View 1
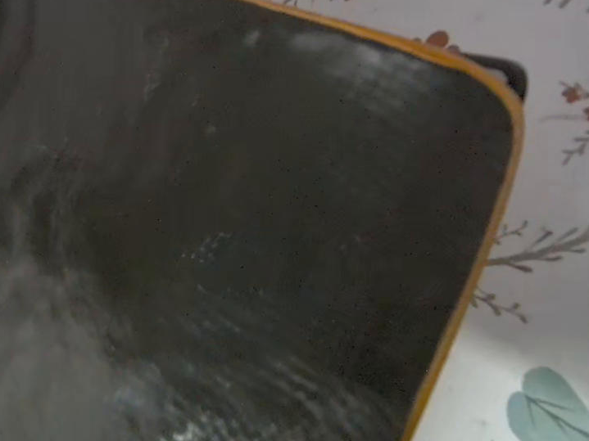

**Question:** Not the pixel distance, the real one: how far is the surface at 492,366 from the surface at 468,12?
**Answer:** 9.5 cm

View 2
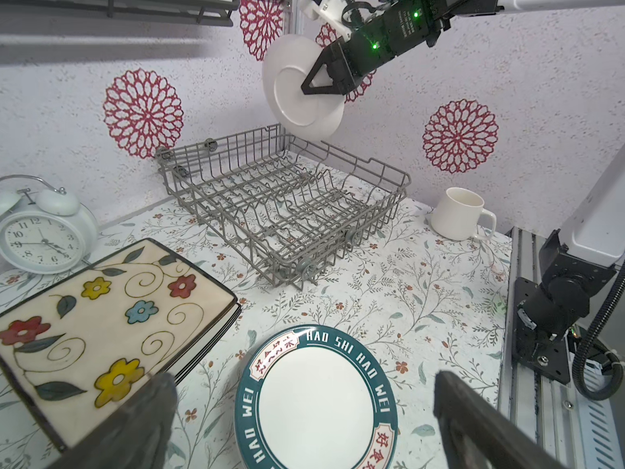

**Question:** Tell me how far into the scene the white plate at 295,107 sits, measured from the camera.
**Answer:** 47.9 cm

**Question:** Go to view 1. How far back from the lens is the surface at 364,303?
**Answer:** 12.2 cm

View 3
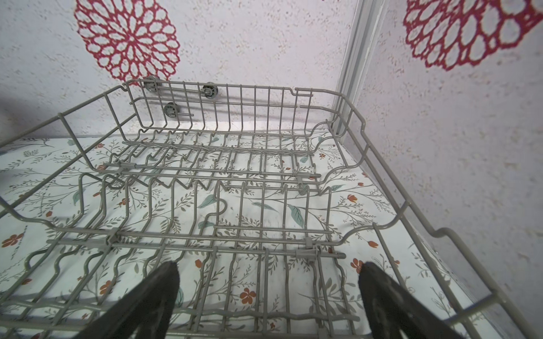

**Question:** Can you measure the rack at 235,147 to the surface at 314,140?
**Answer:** 17.9 cm

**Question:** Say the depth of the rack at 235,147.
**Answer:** 39.1 cm

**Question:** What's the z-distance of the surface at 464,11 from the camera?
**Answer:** 24.5 cm

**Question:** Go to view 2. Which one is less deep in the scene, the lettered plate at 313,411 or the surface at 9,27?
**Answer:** the lettered plate at 313,411

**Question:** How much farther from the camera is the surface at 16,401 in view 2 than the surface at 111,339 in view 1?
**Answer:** 14.9 cm

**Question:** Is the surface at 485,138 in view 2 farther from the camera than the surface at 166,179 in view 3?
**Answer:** yes

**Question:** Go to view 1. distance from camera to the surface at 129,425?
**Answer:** 14.6 cm

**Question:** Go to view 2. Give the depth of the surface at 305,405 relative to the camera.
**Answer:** 32.7 cm

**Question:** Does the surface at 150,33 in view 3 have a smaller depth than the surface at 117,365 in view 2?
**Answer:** no

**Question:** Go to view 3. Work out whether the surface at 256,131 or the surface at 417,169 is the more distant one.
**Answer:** the surface at 256,131

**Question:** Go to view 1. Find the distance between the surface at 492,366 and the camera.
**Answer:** 15.2 cm

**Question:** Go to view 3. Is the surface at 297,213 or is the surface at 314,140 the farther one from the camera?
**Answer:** the surface at 314,140

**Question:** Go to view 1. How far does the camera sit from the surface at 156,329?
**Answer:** 14.6 cm

